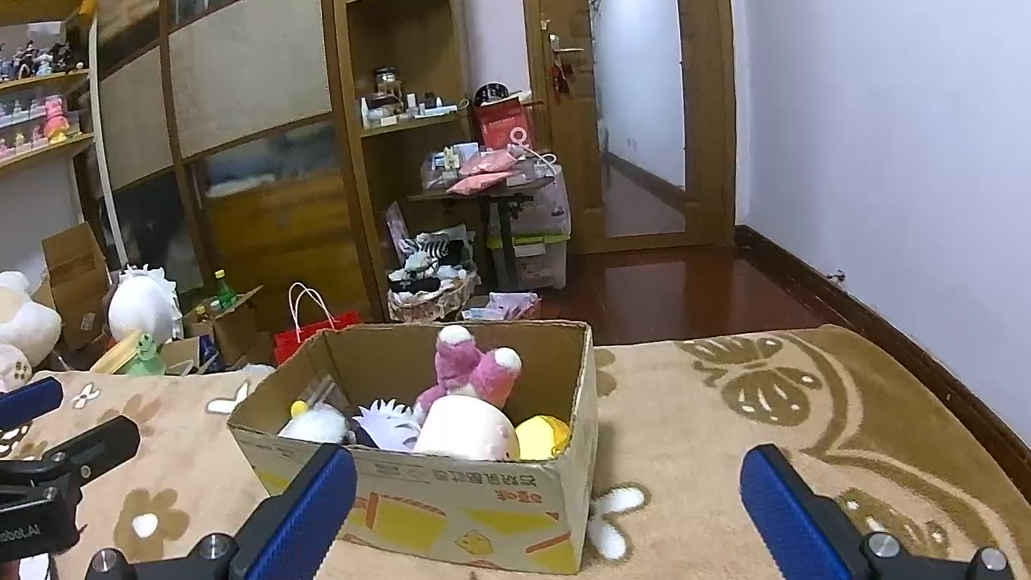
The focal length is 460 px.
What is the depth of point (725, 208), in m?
2.025
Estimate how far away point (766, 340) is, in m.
0.482
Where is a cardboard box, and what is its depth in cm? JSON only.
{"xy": [445, 508], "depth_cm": 24.4}
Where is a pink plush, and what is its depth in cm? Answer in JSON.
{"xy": [466, 371], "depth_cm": 31.9}
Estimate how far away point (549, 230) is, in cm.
159.5
